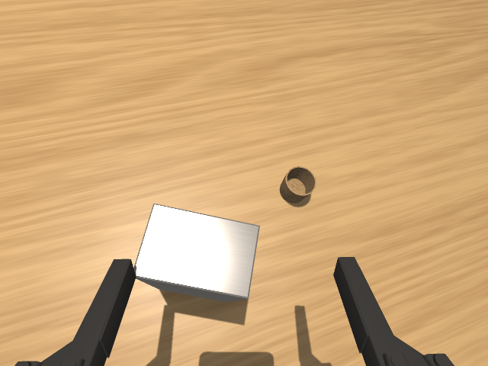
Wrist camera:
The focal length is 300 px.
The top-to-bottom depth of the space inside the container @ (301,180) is 2.4 cm.
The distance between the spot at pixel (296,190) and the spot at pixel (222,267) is 17.6 cm.
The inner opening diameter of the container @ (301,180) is 2.8 cm.
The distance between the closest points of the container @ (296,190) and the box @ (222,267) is 7.9 cm.
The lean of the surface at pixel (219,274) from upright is 90°.
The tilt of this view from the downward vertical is 24°.
